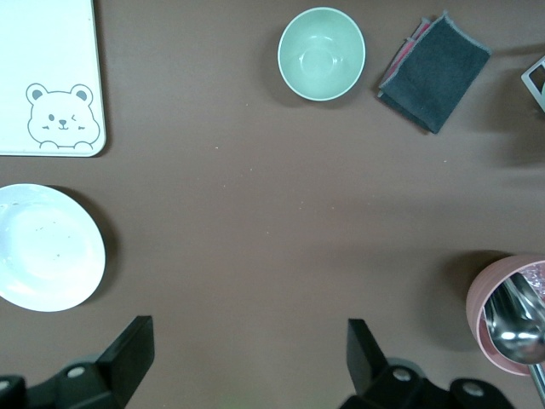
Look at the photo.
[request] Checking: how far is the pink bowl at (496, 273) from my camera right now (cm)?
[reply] around 50 cm
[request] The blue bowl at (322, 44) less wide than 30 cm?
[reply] yep
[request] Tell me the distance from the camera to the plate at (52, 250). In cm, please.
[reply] around 57 cm
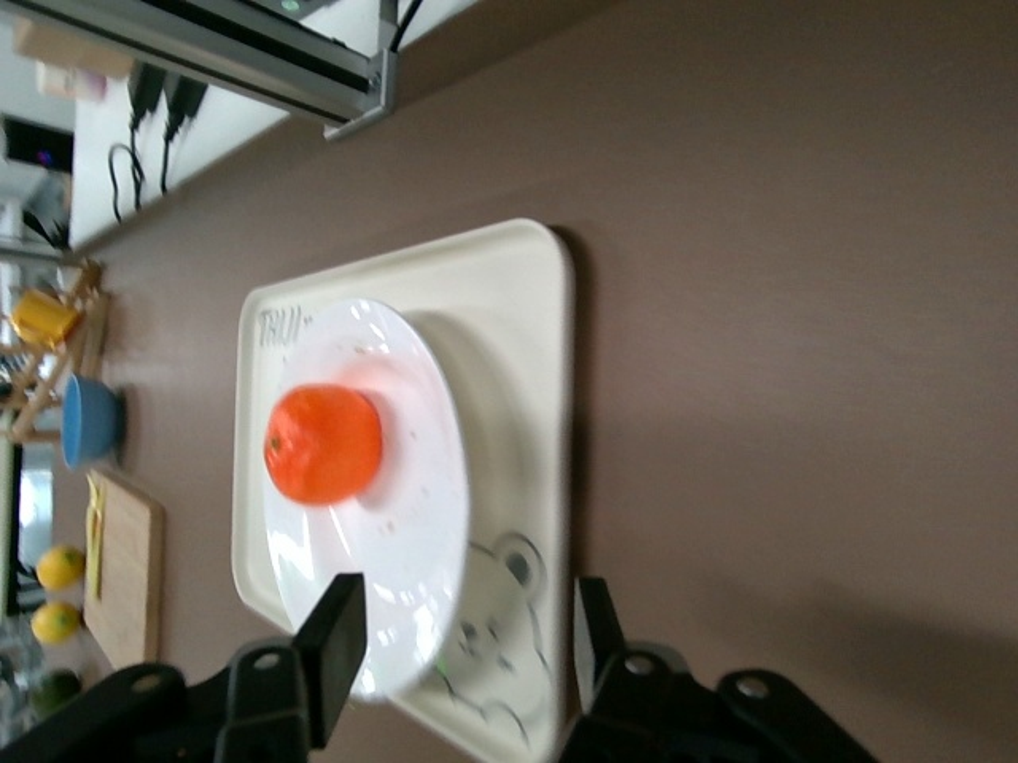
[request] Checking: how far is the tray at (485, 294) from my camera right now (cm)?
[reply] around 32 cm
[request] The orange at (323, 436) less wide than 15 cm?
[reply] yep
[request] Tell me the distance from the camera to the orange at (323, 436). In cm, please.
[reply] around 35 cm
